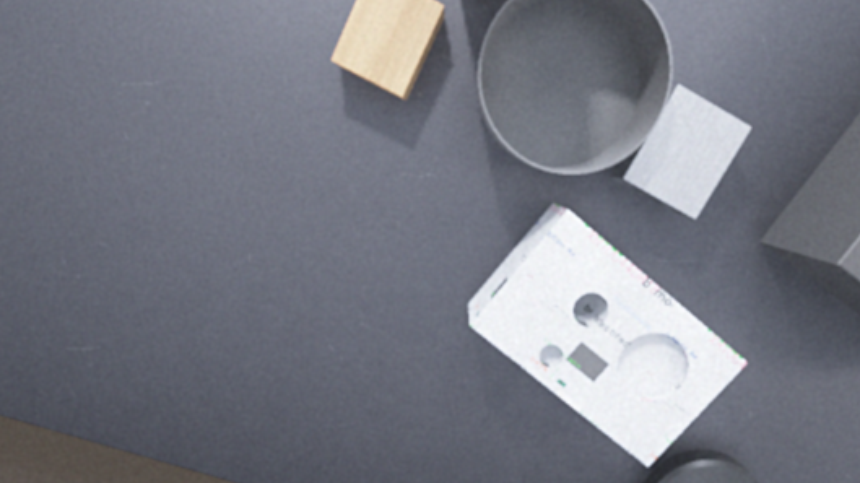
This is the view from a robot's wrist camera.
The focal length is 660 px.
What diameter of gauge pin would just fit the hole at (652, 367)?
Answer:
Roughly 4.5 cm.
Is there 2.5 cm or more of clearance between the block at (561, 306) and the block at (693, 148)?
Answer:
Yep.
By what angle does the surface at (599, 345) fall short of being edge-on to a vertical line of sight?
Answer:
Roughly 90 degrees.
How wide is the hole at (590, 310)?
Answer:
Roughly 2.2 cm.
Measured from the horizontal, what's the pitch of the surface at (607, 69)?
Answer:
Roughly 0 degrees.
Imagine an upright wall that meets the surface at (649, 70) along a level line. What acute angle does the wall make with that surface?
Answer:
Roughly 1 degree.
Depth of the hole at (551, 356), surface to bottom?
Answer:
Roughly 0.9 cm.
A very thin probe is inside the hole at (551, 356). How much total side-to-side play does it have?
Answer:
Roughly 1.5 cm.
